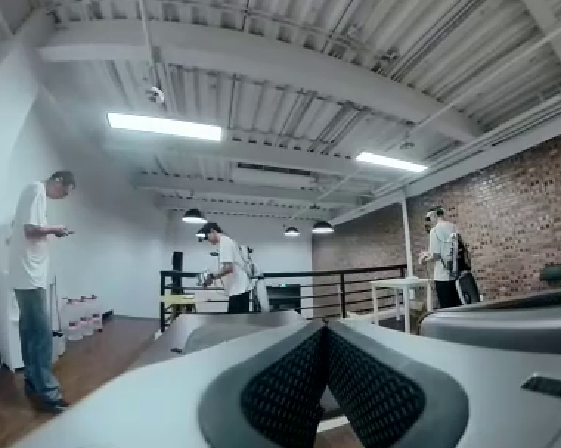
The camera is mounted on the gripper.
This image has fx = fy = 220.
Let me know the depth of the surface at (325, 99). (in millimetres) 2432 millimetres
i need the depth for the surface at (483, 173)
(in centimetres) 259.3 centimetres
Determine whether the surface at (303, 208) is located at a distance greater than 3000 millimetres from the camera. yep
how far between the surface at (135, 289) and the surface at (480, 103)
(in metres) 7.100 metres
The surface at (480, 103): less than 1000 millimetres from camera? nope
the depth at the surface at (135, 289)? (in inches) 179.2 inches
